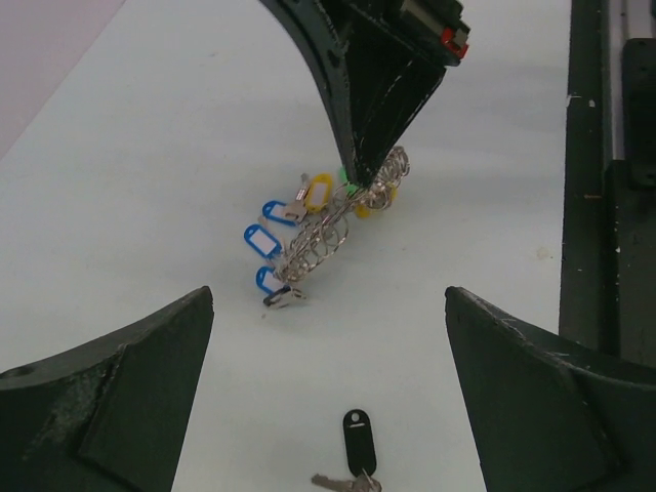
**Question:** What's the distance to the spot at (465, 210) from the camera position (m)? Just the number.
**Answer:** 0.387

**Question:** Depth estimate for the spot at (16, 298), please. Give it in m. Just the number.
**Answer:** 0.432

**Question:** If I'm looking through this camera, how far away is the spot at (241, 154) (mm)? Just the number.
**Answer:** 474

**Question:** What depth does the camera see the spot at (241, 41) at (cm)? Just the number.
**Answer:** 58.0

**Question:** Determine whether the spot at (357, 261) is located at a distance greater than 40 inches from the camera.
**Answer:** no

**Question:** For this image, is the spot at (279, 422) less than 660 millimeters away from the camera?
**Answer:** yes

